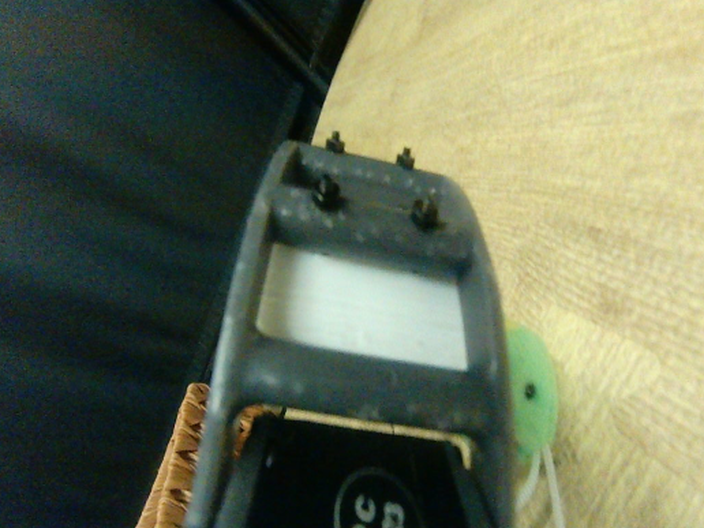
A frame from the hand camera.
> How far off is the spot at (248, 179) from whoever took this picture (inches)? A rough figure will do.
19 in
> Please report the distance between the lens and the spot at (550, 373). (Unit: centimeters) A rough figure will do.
12 cm
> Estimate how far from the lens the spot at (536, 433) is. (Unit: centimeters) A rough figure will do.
12 cm
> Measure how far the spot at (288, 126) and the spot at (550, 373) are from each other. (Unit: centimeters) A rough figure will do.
44 cm
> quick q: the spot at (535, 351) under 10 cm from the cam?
No
